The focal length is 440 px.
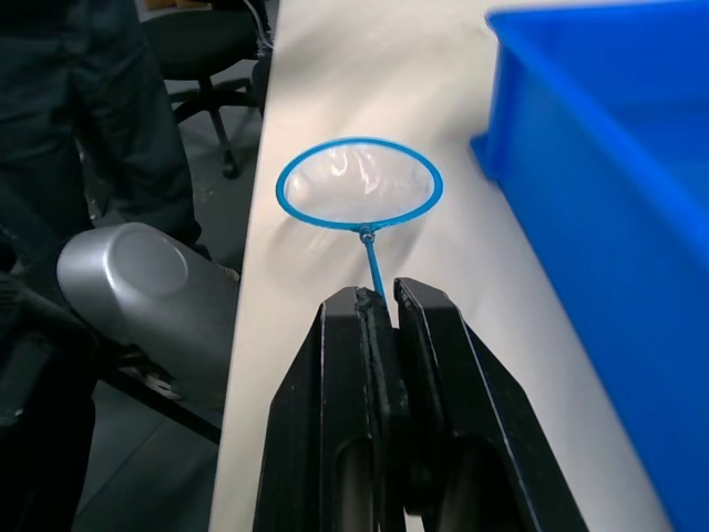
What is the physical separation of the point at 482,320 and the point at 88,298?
266 millimetres

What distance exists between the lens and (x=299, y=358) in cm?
7.0

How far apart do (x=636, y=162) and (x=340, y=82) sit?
30.0 cm

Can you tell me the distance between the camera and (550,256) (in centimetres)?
21.1

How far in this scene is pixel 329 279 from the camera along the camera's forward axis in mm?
220

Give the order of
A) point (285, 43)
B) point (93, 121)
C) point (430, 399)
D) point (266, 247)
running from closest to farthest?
point (430, 399)
point (266, 247)
point (285, 43)
point (93, 121)

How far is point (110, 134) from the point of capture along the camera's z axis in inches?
32.96

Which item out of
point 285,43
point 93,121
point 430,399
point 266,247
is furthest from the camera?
point 93,121

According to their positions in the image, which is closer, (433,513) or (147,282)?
(433,513)

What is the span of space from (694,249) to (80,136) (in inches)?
39.00

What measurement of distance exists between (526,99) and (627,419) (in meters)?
0.145

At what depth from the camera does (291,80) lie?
1.283 feet

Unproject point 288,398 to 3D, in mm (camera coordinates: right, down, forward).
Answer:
(-10, 20, 64)

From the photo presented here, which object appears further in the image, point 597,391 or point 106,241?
point 106,241

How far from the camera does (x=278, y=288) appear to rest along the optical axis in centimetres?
21.9

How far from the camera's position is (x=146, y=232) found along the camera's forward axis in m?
0.328

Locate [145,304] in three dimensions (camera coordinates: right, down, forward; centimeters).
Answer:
(-14.8, 2.9, 30.4)

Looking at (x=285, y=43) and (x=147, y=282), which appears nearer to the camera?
(x=147, y=282)

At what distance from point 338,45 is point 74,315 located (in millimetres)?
344

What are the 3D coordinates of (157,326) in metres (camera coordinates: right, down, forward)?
(-0.144, 0.046, 0.314)

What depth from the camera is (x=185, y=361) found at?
0.344 m

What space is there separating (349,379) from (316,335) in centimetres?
1.2

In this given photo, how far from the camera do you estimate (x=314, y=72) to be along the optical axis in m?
0.399
